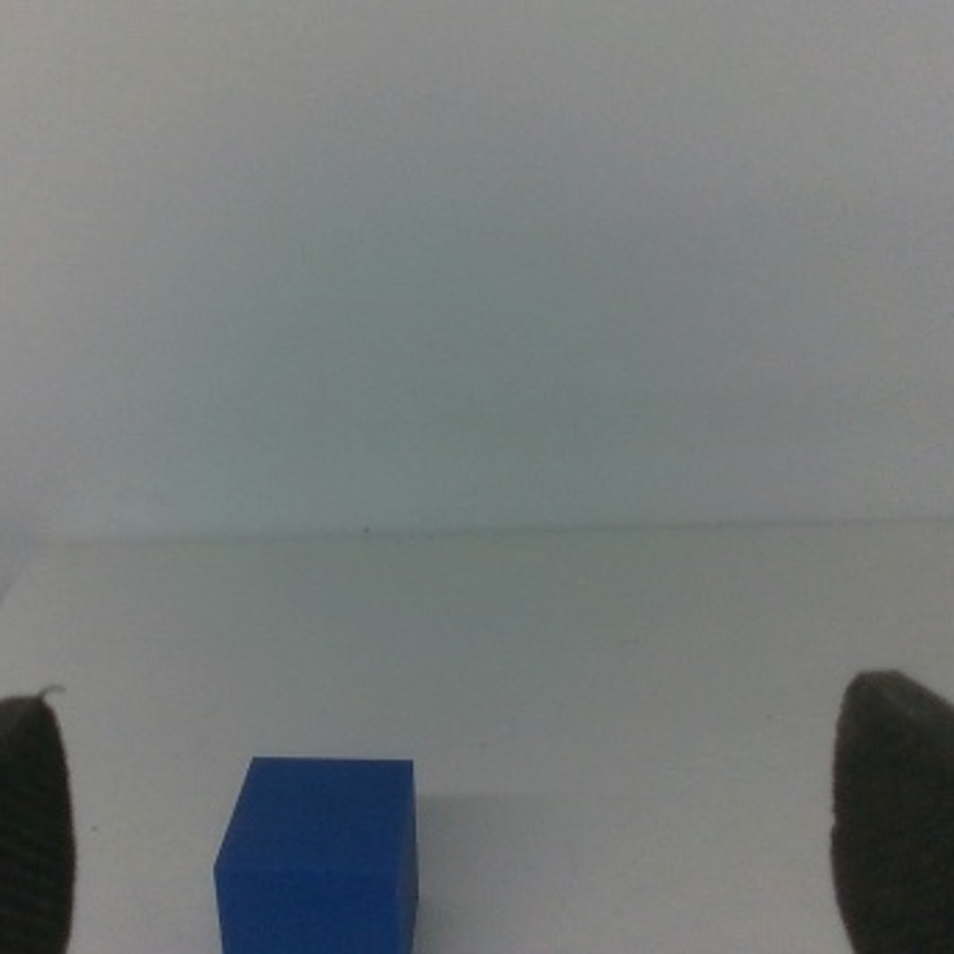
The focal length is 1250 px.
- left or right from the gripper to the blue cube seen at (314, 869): left
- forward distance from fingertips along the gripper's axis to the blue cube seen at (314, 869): 169 mm
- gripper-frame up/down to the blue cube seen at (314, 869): down 147 mm
